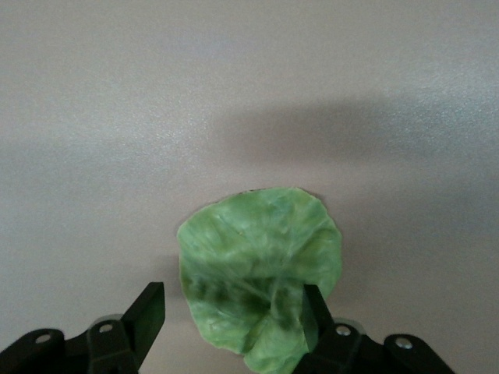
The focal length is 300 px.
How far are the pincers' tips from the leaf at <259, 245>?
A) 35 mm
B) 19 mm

A

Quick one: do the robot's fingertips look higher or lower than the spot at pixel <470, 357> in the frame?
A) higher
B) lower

A

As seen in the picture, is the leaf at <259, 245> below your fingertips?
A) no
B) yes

A

